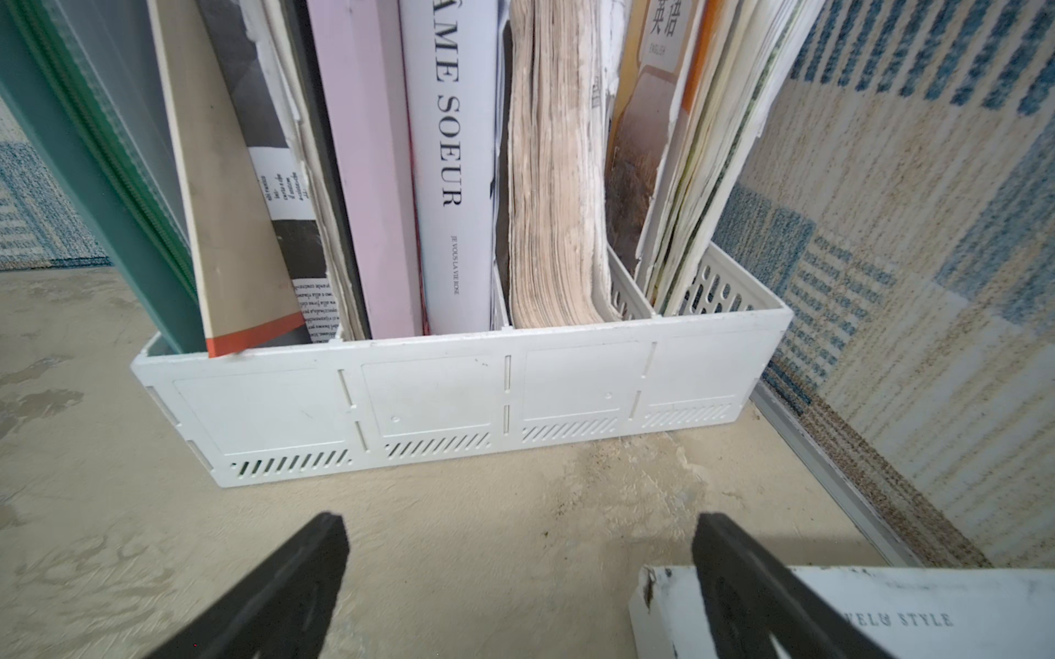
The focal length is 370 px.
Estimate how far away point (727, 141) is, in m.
0.217
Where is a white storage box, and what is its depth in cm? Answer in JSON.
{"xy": [324, 408], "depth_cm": 18.8}
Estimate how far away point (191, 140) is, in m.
0.143
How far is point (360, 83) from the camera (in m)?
0.126
